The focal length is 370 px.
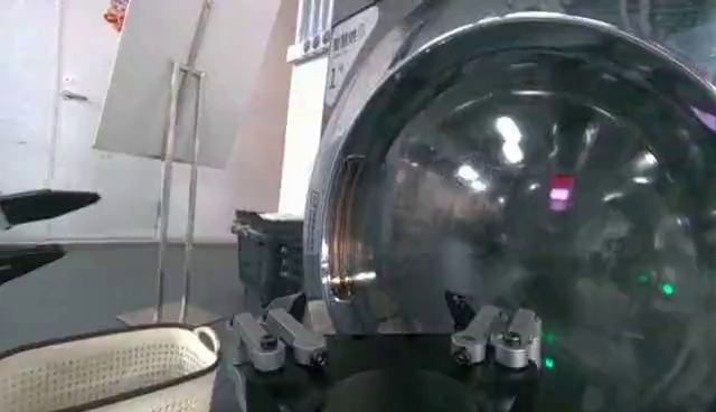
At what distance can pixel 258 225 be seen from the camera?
1.748m

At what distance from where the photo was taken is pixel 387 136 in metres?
0.488

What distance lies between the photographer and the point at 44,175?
8.481ft

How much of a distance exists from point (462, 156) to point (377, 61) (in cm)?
15.8

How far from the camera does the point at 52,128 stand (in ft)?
8.430

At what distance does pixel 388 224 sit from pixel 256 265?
4.596 feet

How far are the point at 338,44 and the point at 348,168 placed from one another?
0.745 feet

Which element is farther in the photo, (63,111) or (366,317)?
(63,111)

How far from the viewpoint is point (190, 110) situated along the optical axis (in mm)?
1487

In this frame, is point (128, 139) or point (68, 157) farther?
point (68, 157)

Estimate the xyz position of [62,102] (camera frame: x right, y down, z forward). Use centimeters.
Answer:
(-211.1, -77.7, 257.4)

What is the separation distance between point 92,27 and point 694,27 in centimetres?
339.5

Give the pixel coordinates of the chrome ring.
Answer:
[337,225]

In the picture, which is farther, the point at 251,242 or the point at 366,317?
the point at 251,242

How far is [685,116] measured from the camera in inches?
10.14

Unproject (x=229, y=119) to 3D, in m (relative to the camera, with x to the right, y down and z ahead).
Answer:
(-0.591, -0.418, 1.647)

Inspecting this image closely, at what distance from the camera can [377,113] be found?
46.9 centimetres

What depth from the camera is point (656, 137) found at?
0.284 meters
